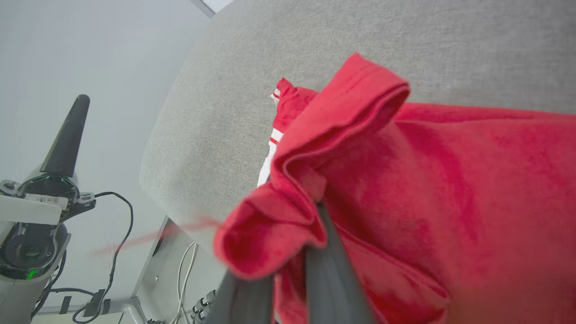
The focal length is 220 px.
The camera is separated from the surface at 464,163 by 0.12 meters.
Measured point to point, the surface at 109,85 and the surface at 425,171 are 0.99 meters apart.
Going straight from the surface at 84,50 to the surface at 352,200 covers 0.97 meters.
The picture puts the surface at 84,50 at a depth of 0.68 meters.
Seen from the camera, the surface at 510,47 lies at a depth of 0.14 meters.
